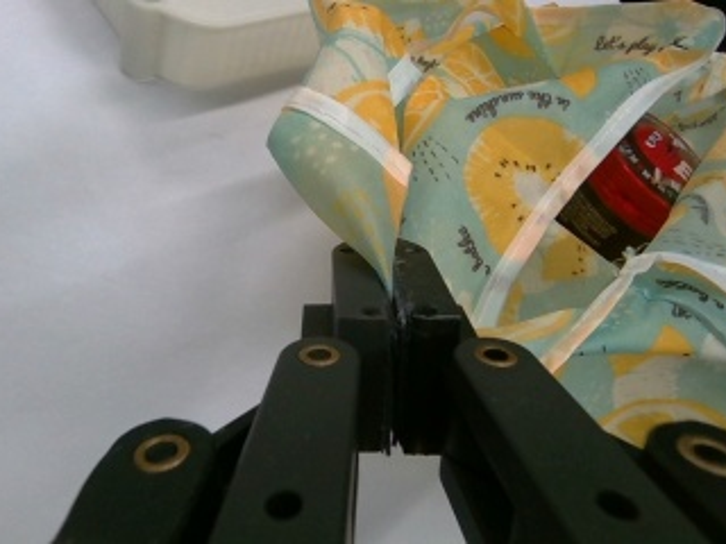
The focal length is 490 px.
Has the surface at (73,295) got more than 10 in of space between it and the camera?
No.

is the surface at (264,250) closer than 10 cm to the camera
No.

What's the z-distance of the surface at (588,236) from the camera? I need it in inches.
8.8 in.

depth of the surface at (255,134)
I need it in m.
0.222 m.

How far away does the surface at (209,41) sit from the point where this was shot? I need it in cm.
19.6 cm.

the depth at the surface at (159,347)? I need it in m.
0.160 m.

